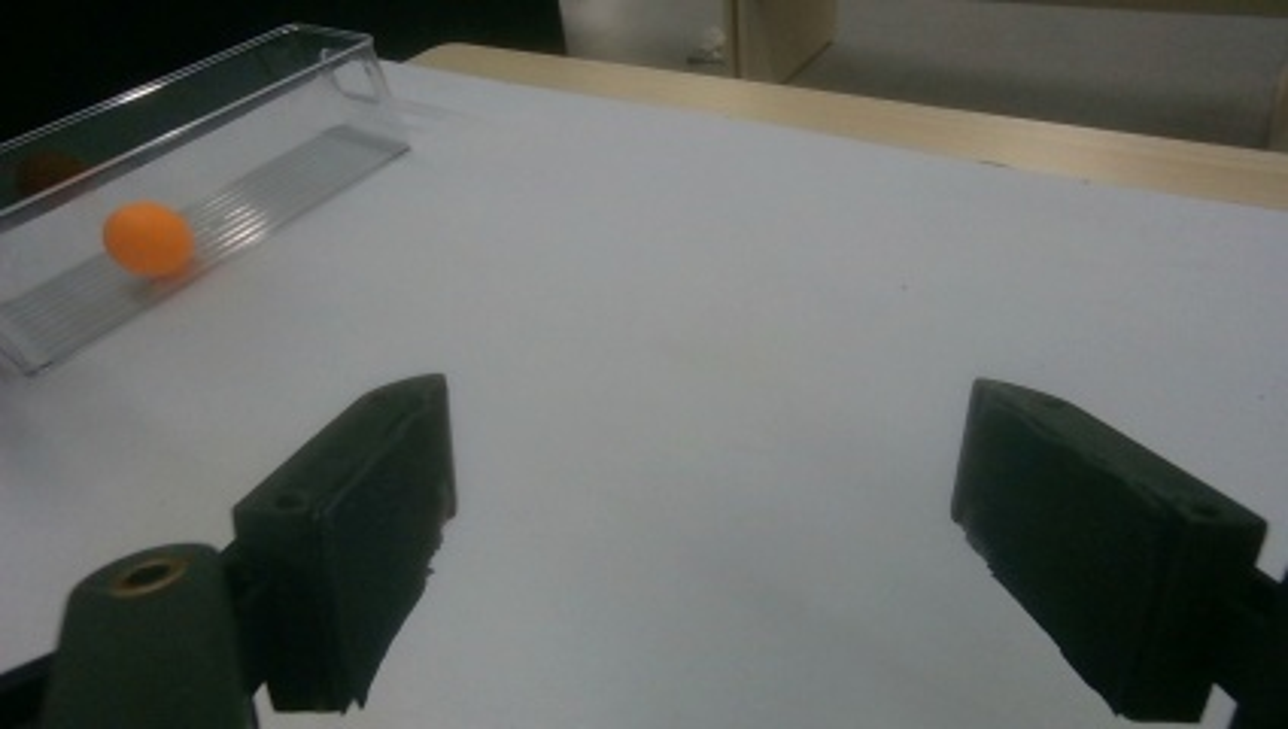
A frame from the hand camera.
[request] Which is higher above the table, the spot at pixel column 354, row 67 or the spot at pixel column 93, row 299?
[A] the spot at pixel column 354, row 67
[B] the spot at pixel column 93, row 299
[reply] [A] the spot at pixel column 354, row 67
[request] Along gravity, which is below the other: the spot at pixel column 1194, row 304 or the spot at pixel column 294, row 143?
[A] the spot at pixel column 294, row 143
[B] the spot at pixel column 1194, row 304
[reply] [B] the spot at pixel column 1194, row 304
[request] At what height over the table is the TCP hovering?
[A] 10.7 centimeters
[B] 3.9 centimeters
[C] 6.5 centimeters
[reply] [A] 10.7 centimeters
